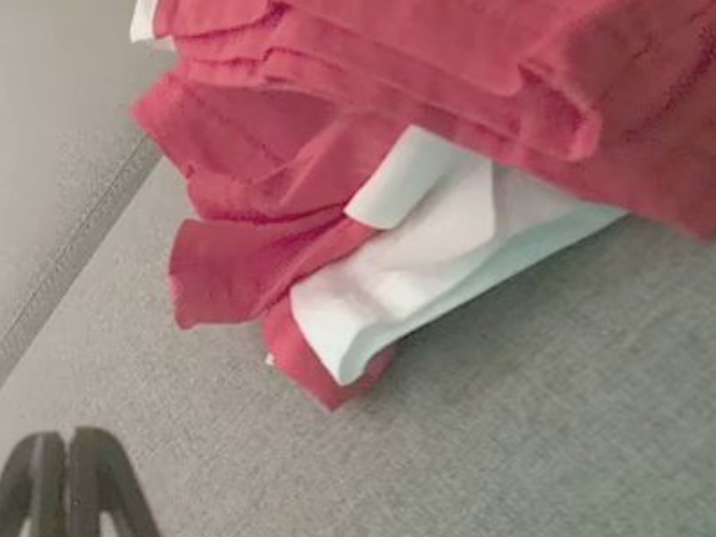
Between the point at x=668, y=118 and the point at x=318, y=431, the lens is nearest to the point at x=668, y=118.
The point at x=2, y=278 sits 64 cm from the camera.
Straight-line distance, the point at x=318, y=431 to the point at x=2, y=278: 49 cm.
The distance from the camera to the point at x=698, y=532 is 16 cm.
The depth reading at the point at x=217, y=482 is 24 cm.
